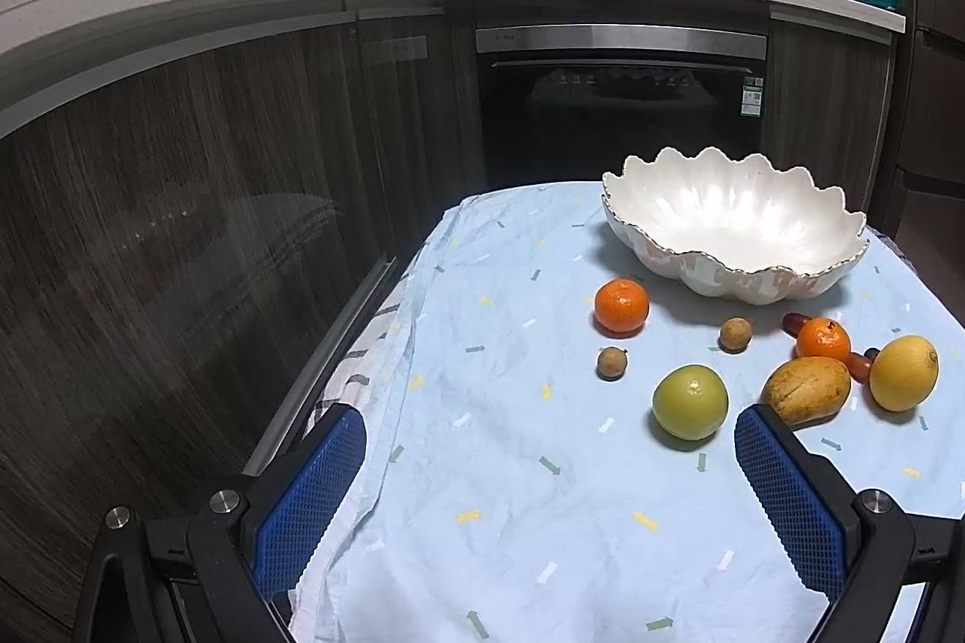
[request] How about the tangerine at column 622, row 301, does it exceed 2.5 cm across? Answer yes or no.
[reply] Yes
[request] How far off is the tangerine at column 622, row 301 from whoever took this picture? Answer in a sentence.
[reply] In camera coordinates, the tangerine at column 622, row 301 has a depth of 34.9 cm.
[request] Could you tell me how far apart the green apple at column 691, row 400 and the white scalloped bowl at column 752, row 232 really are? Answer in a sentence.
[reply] A string stretched from the green apple at column 691, row 400 to the white scalloped bowl at column 752, row 232 would measure 31.6 cm.
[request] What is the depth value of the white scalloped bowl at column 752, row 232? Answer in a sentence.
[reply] Seen from the camera, the white scalloped bowl at column 752, row 232 lies at a depth of 49.3 cm.
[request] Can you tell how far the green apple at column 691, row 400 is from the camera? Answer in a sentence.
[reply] Looking through the camera, the green apple at column 691, row 400 is about 24.9 cm away.
